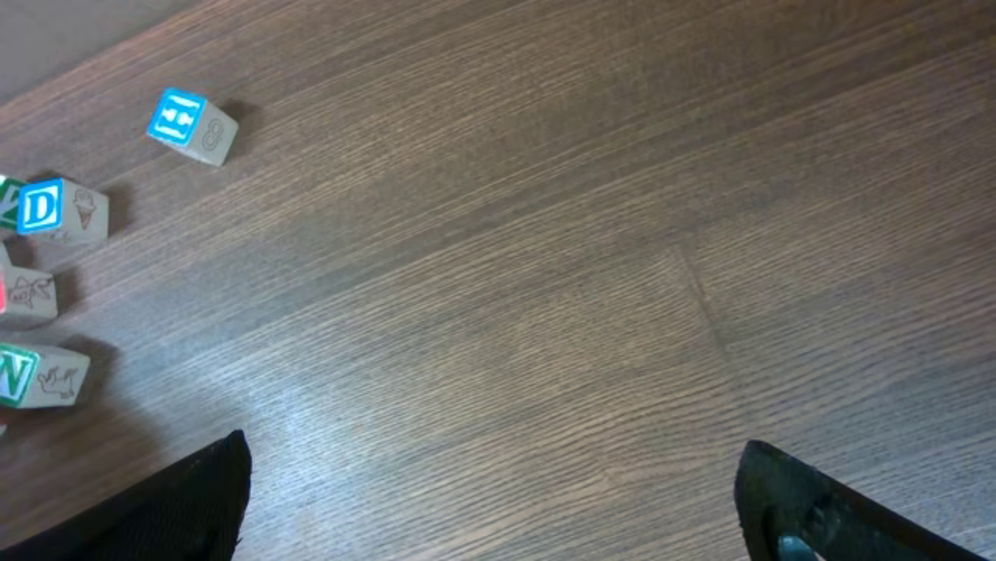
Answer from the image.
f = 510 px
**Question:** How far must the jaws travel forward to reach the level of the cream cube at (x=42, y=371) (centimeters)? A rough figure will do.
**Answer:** 16 cm.

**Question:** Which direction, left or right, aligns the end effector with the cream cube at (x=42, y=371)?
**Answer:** Left.

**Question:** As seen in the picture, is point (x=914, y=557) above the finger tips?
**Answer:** No.

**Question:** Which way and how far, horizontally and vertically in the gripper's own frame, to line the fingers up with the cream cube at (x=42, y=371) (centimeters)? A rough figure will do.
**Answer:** Left: 25 cm; down: 9 cm.

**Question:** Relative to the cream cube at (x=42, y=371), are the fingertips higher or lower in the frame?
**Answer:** Lower.

